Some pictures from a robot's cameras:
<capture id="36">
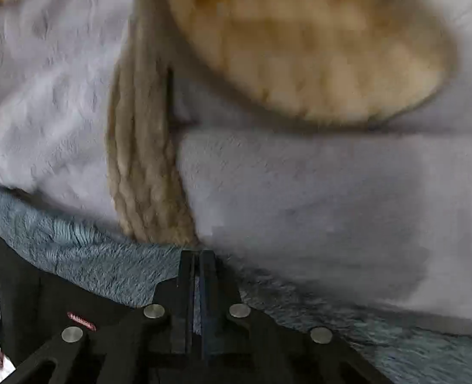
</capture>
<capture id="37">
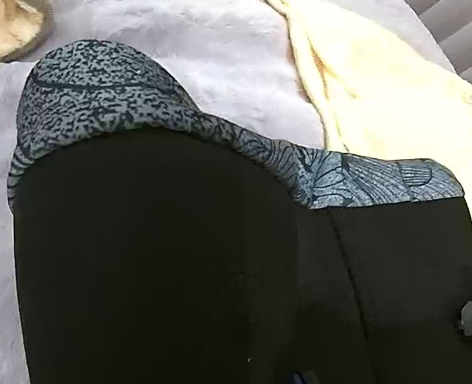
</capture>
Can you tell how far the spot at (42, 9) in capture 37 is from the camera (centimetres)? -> Roughly 22.4 centimetres.
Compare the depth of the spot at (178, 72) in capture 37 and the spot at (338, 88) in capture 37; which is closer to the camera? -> Going with the spot at (178, 72) in capture 37.
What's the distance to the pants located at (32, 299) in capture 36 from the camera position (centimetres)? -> 13.9 centimetres from the camera.
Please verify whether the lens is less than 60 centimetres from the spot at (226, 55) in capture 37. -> yep
